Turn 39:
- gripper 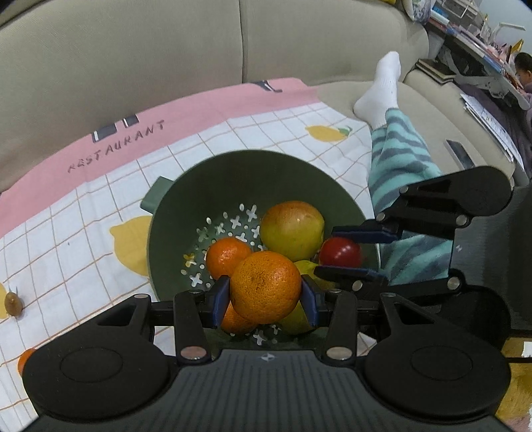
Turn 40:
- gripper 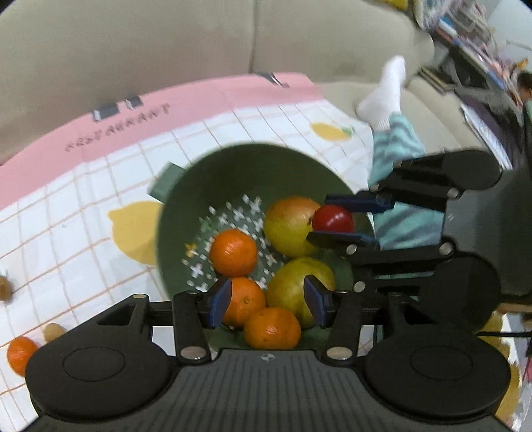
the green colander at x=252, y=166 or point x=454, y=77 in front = green colander at x=252, y=166
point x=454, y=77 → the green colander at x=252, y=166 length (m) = 1.315
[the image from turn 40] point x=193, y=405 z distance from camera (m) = 0.039
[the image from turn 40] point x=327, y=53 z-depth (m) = 0.489
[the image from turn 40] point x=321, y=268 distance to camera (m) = 0.216
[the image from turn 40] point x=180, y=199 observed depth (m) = 0.191
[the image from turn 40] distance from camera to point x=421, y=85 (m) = 0.745
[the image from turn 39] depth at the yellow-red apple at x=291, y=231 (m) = 0.229
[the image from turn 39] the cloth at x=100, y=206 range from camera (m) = 0.251
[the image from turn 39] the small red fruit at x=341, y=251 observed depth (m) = 0.175
